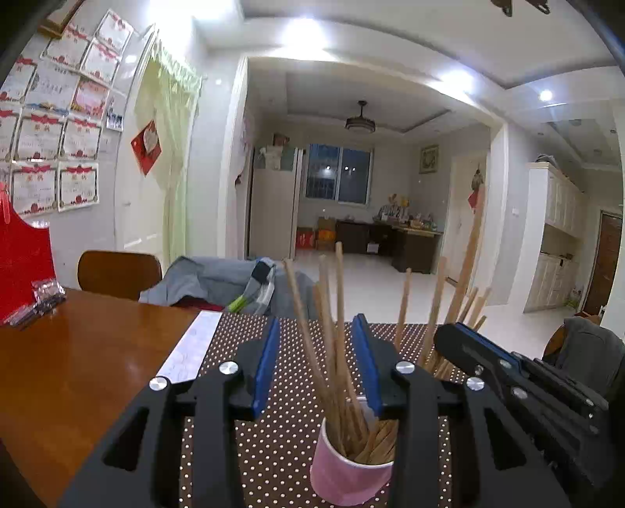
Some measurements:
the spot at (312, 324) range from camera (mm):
525
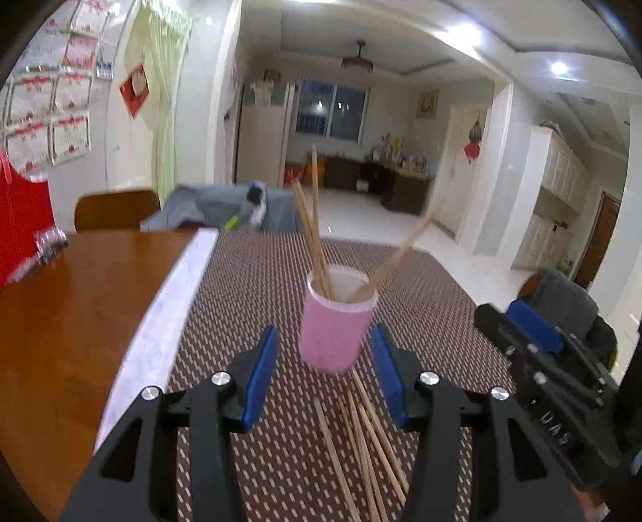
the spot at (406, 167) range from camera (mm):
3456
